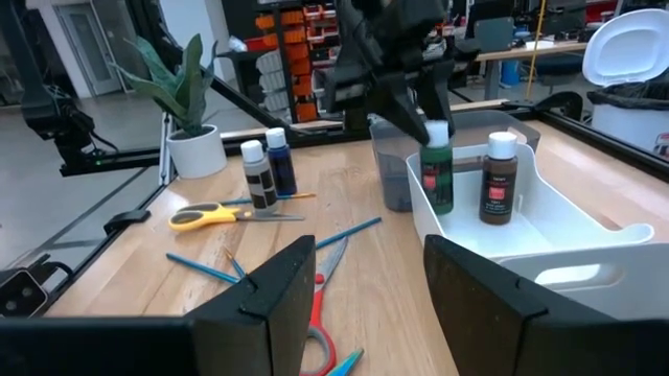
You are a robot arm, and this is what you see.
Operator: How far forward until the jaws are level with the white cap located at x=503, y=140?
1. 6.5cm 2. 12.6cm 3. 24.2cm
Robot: 3
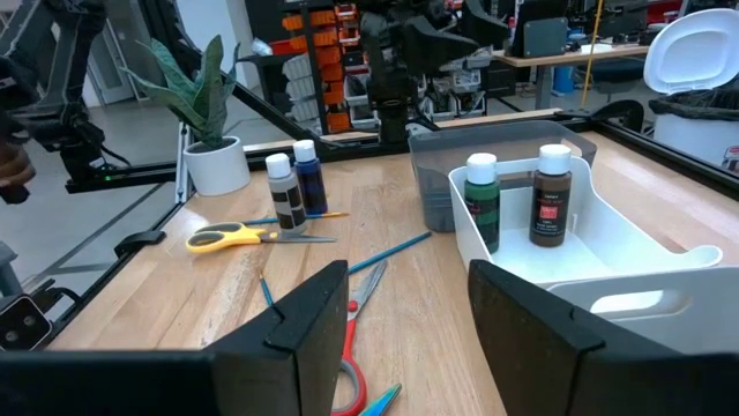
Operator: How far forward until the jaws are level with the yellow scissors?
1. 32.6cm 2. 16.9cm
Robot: 1
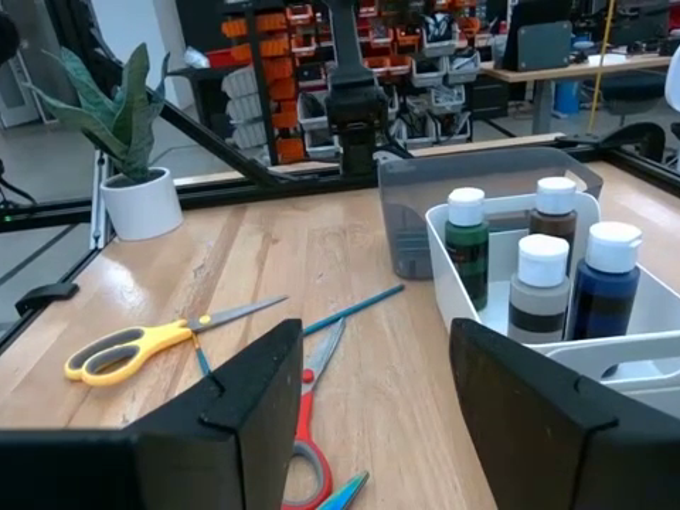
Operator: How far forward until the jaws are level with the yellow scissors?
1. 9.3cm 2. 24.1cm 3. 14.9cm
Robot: 2
